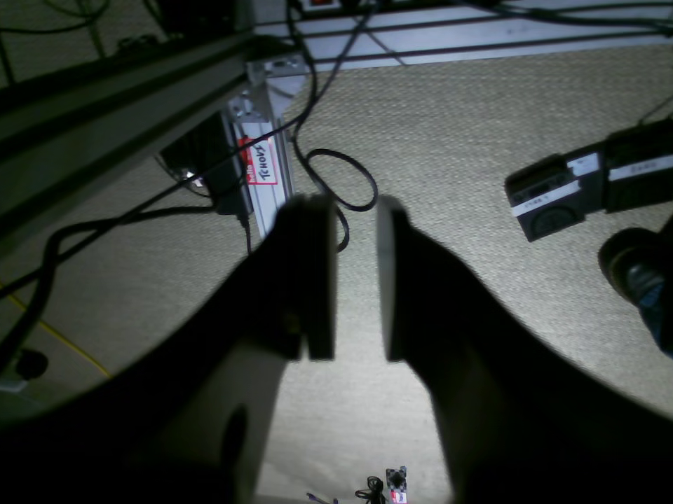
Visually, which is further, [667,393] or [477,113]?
[667,393]

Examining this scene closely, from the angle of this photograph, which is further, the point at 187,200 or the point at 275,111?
the point at 187,200

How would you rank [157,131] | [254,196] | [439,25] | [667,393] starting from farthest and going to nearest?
[667,393], [254,196], [439,25], [157,131]

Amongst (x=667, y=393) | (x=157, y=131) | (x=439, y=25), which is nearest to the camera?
(x=157, y=131)

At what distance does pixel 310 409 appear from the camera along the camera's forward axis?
115.1 centimetres

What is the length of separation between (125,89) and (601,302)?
2.879 ft

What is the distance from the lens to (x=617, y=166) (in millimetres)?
541

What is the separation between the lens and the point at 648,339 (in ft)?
2.638

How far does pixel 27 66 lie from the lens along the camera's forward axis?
82.0cm

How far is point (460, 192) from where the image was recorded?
2.194ft

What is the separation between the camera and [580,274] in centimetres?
73.2

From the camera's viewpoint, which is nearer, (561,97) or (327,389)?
(561,97)

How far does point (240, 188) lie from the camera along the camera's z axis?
0.642m

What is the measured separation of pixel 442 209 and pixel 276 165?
0.999 feet

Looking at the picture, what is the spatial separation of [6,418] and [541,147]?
1896mm

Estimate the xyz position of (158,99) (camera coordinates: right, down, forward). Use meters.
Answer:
(-0.143, -0.124, 0.318)

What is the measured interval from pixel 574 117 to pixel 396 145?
276 mm

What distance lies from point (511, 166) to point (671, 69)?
247 millimetres

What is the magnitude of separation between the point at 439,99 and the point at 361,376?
0.723 meters

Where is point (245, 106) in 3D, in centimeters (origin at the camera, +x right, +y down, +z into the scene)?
(-13.0, -20.8, 55.6)

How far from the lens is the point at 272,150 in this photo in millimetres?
607

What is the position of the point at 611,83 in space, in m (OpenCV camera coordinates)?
(0.404, -0.248, 0.541)

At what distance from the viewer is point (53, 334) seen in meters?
1.110
